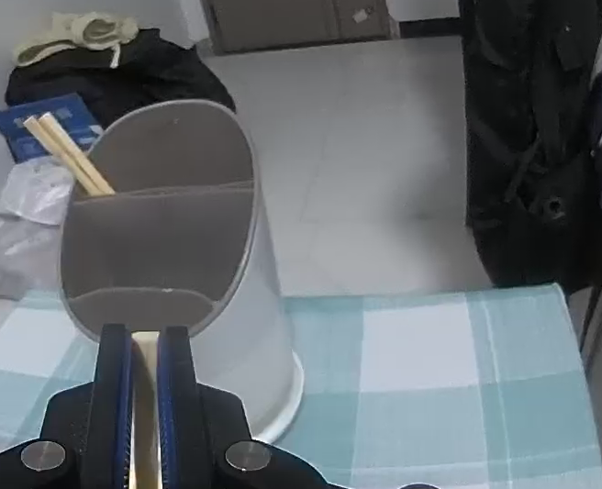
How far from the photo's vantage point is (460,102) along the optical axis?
1716 millimetres

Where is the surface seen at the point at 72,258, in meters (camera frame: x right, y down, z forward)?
(-0.119, 0.008, 0.280)

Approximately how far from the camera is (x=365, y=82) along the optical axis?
1.992 m

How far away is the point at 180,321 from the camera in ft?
0.838

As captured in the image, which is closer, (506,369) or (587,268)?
(506,369)

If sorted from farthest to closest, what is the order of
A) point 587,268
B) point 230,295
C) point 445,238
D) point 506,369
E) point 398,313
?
point 445,238 → point 587,268 → point 398,313 → point 506,369 → point 230,295

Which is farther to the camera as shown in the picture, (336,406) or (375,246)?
(375,246)

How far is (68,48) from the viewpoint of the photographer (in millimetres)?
1266

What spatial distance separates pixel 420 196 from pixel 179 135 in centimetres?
107.2

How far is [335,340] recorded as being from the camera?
38.2 cm

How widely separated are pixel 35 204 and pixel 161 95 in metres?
0.413

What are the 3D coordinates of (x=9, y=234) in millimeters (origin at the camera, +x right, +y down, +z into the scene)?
(-664, -16, 1177)

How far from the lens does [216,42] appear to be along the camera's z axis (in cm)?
256.4

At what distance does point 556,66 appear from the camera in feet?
1.365

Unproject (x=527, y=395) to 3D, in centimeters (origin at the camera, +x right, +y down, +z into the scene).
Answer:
(14.0, 9.0, 31.4)

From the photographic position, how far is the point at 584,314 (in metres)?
0.637

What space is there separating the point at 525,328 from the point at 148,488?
304 mm

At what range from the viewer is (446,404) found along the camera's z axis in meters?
0.323

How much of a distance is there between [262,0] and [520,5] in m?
2.250

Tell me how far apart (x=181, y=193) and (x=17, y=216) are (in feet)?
3.733

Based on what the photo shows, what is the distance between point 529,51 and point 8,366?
1.568ft

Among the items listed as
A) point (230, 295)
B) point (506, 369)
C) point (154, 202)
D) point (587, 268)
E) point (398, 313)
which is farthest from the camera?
point (587, 268)

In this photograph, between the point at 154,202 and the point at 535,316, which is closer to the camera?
the point at 154,202
